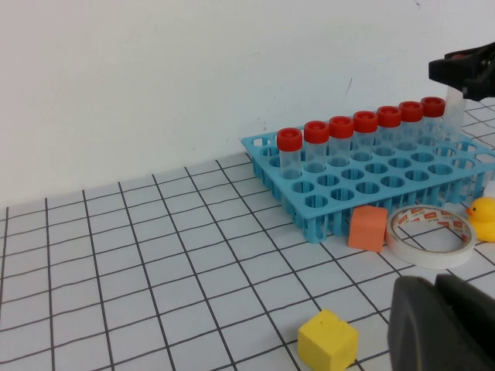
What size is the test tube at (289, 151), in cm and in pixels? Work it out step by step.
True span ≈ 5.8 cm
Opposite edges: (289, 128), (289, 178)
Span in pixels = 178 - 128 = 50 px
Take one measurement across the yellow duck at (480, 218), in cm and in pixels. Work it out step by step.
True span ≈ 4.5 cm
Opposite edges: (480, 198), (480, 239)
Span in pixels = 239 - 198 = 41 px
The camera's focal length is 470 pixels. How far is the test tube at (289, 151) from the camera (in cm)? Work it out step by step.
Depth = focal length × true span / span in pixels = 470 × 5.8 / 50 = 54.5 cm
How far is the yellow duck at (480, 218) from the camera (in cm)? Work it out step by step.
Depth = focal length × true span / span in pixels = 470 × 4.5 / 41 = 51.6 cm
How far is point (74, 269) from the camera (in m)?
0.486
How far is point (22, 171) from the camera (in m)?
0.575
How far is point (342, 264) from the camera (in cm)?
47.9
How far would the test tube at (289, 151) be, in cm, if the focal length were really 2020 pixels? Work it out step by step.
Depth = focal length × true span / span in pixels = 2020 × 5.8 / 50 = 234.3 cm
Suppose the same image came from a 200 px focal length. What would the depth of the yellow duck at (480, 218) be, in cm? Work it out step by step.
Depth = focal length × true span / span in pixels = 200 × 4.5 / 41 = 22.0 cm
